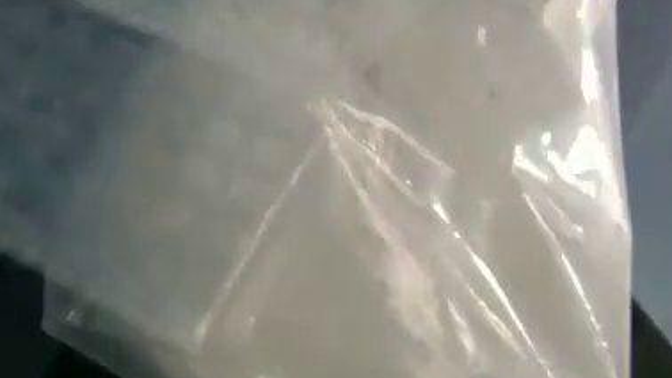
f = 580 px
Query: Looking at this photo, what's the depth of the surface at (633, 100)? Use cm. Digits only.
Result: 29.1
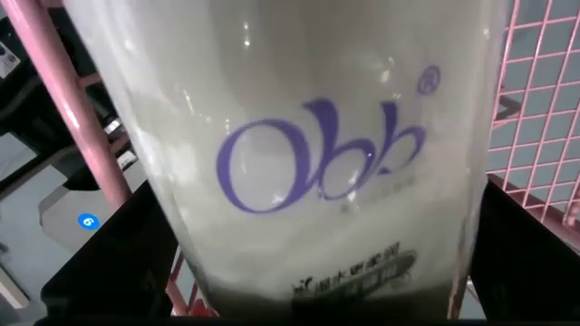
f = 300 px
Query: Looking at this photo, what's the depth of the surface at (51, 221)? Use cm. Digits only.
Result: 69.5
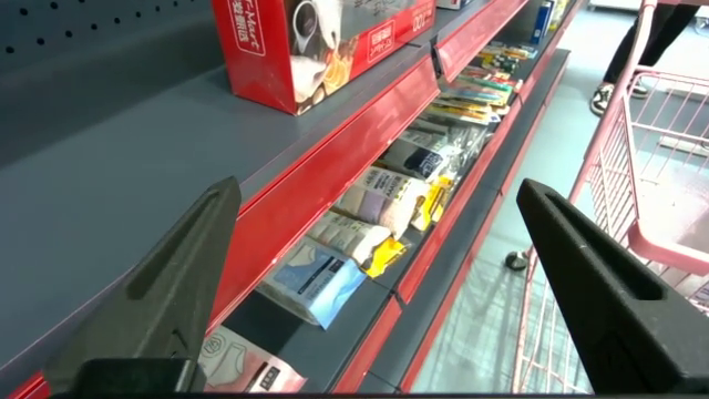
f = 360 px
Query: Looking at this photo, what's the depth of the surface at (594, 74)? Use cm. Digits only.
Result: 236.2
